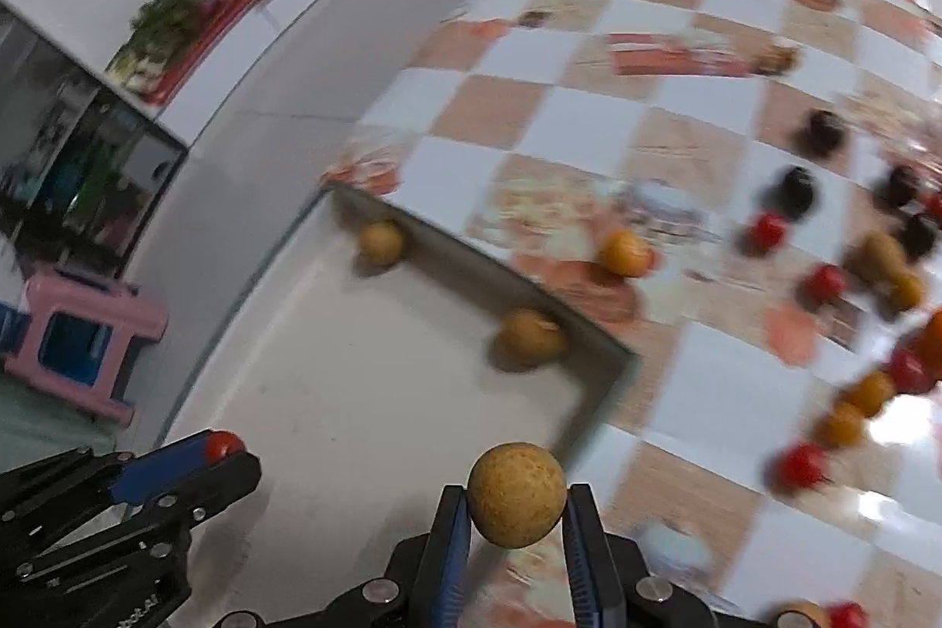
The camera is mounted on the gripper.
Q1. In the camera image, which one lacks the other on its right side: the tan round fruit at (514, 490) or the red tomato at (219, 445)?
A. the red tomato
B. the tan round fruit
A1. B

Q2. For a person standing where the camera is and facing the same way, which hand, right or left, is nearer to the red tomato at (219, 445)?
A. left
B. right
A2. A

